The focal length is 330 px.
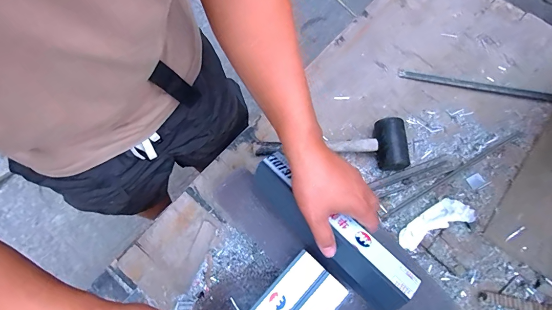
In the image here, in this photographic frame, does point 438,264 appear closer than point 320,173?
No

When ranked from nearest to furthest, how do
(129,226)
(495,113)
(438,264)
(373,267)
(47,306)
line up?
(47,306), (373,267), (438,264), (495,113), (129,226)

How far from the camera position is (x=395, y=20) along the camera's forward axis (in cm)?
75.4

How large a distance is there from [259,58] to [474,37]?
0.60m

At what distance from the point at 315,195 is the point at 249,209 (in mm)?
202

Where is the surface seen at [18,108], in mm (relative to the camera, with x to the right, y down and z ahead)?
(-222, -40, 283)

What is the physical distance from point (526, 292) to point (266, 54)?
0.62 meters

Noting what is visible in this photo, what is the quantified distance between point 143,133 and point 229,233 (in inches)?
9.79

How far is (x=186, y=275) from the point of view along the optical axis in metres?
0.62

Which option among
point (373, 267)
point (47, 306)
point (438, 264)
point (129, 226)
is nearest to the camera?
point (47, 306)

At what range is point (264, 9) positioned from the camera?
365mm

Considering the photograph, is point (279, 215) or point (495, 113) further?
point (495, 113)

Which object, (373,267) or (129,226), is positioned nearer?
(373,267)

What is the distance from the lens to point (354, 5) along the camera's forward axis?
5.202ft

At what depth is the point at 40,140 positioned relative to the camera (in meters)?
0.35

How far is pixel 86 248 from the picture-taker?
1281mm

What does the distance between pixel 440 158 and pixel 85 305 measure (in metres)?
0.65

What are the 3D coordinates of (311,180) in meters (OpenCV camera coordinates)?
(0.043, 0.031, 0.404)

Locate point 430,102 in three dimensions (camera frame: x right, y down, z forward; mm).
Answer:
(335, -113, 708)

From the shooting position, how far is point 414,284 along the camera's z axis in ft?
1.37

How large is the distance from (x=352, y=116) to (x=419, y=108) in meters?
0.14

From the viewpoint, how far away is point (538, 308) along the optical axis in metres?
0.57

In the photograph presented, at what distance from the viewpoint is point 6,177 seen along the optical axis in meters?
1.42
